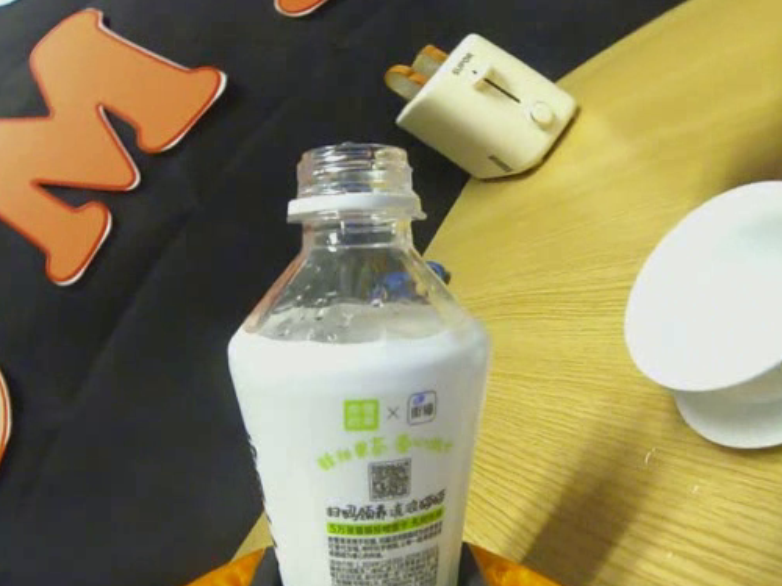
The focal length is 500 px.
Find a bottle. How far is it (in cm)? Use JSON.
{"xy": [357, 347], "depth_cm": 8.8}
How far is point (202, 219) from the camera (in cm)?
55.7
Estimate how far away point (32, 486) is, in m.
0.53
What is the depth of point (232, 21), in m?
0.51
